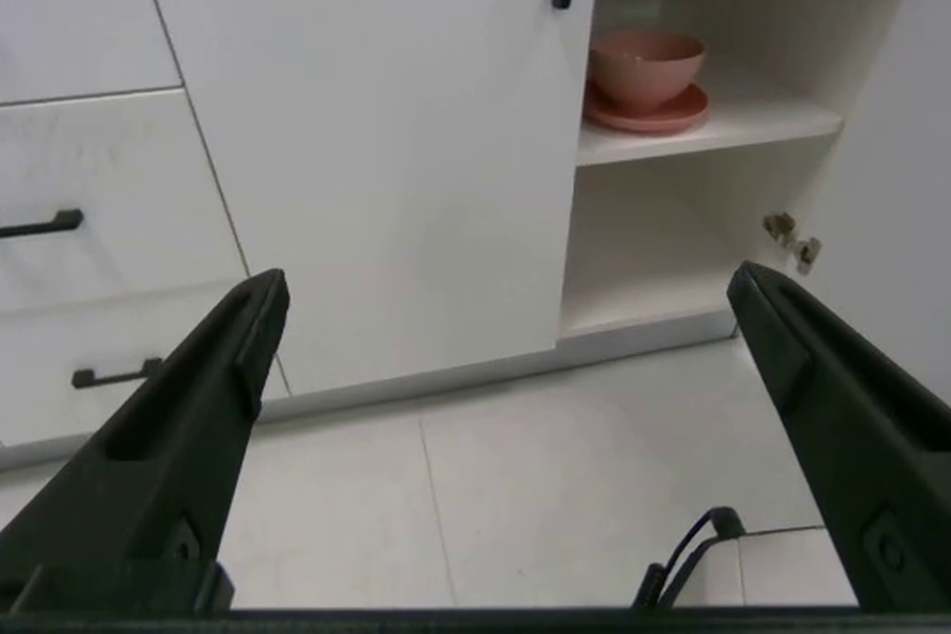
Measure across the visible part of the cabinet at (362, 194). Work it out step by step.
Physical size ≈ 37.8 cm
Opposite edges: (225, 194), (570, 194)
Size in pixels = 570 − 225 = 345 px
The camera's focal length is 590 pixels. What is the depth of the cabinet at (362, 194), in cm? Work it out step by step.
Distance = focal length × physical size ÷ size in pixels = 590 × 37.8 ÷ 345 = 64.6 cm
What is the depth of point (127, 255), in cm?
60.3
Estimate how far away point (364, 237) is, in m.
0.655
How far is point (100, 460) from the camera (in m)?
0.077
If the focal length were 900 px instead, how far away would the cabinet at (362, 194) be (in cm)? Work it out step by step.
Distance = focal length × physical size ÷ size in pixels = 900 × 37.8 ÷ 345 = 98.6 cm
